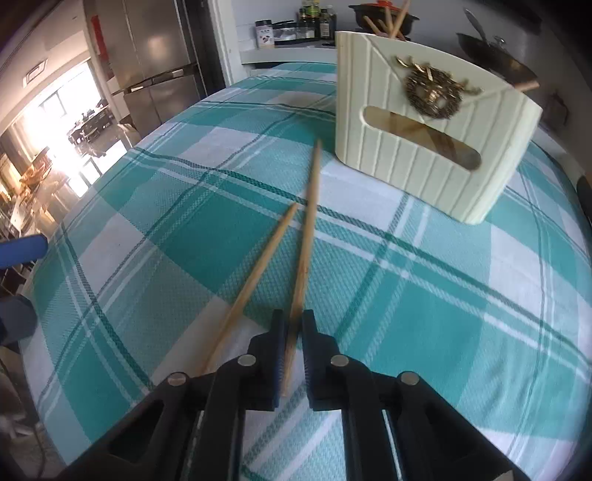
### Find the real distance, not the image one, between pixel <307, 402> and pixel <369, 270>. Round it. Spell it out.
Nine centimetres

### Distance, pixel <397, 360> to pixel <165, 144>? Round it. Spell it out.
Thirty-seven centimetres

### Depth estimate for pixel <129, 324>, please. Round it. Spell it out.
Thirteen centimetres

